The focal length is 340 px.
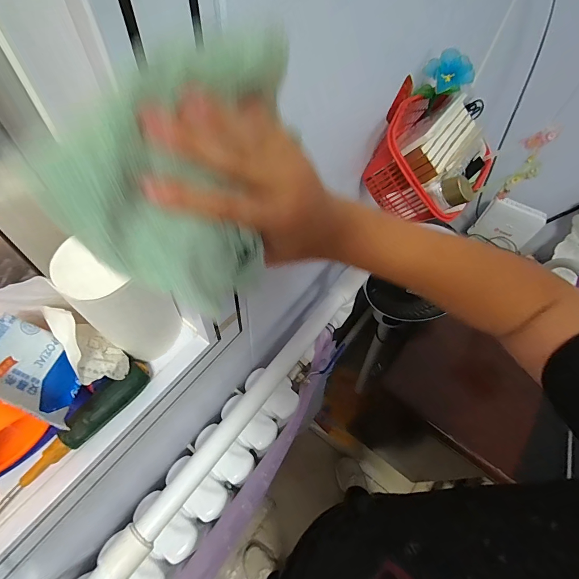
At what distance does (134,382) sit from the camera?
1.119 ft

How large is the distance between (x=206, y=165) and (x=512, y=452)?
2.812 ft

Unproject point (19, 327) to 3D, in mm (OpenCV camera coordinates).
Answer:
(-227, 32, 289)

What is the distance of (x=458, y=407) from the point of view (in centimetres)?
79.6

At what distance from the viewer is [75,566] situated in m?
0.449

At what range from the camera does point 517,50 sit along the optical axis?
700 millimetres

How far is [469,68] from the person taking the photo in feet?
1.492

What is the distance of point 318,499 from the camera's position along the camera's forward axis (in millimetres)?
1315

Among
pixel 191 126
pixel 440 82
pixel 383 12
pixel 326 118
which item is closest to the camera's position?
pixel 191 126

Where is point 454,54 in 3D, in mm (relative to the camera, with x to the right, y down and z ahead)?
(217, -308, 452)

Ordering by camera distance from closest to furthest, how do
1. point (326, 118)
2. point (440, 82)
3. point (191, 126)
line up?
point (191, 126)
point (440, 82)
point (326, 118)

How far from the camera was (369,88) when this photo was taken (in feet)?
1.872

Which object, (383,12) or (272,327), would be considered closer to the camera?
(383,12)

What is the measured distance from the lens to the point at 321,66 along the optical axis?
0.580m

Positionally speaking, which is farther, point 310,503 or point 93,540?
point 310,503

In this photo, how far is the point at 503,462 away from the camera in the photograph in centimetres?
73.1

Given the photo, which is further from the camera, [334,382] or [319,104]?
[334,382]

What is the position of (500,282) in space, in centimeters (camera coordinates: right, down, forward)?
(18.2, -0.6, 29.7)

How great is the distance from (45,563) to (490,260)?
60.4cm

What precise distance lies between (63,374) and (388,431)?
4.072 ft

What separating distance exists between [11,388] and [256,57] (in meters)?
0.296

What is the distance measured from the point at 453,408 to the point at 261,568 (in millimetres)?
880

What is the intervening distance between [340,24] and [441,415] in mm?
806
